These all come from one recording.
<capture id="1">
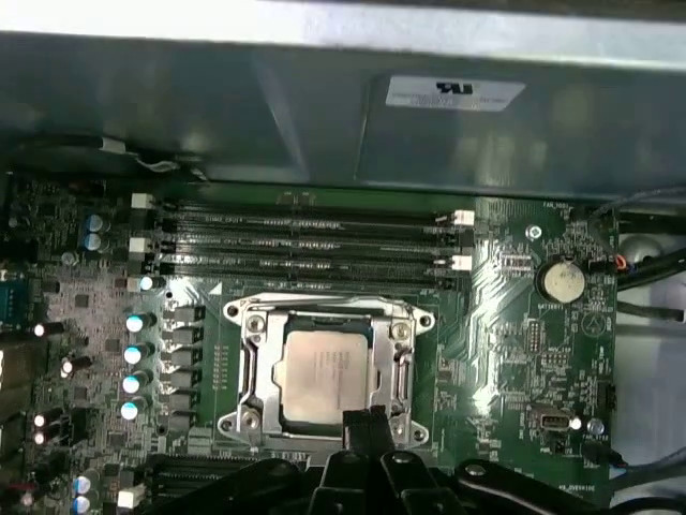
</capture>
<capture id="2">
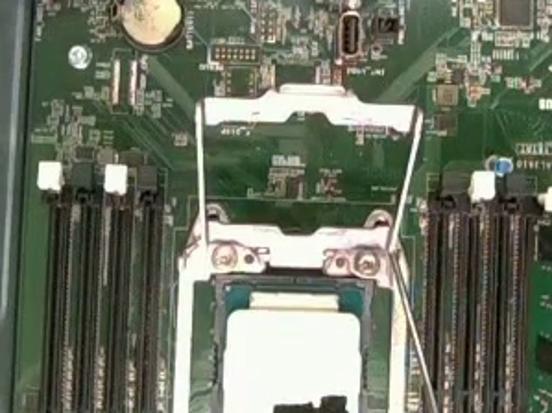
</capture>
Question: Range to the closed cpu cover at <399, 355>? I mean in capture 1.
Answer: About 8.0 inches

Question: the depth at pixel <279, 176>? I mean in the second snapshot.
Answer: About 9.6 inches

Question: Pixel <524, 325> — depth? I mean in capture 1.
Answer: About 8.3 inches

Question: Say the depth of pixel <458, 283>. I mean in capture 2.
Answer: About 9.6 inches

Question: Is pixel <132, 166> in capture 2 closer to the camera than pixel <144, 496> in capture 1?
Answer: No

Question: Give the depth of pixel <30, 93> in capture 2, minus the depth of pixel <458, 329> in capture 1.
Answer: 1.3 inches

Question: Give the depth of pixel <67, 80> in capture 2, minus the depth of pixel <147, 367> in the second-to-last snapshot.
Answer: 1.4 inches

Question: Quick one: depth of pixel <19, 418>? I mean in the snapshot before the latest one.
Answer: About 7.9 inches

